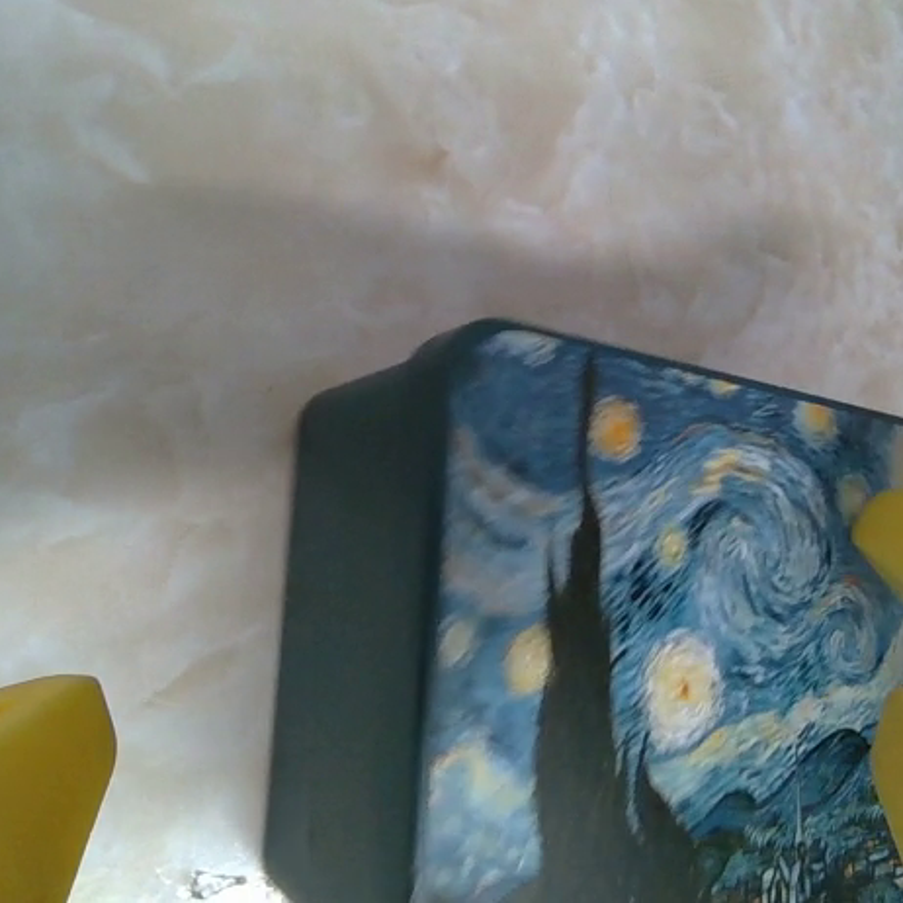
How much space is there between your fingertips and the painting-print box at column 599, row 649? roughly 5.4 centimetres
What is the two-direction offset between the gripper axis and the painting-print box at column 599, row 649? right 2.0 centimetres, down 2.6 centimetres
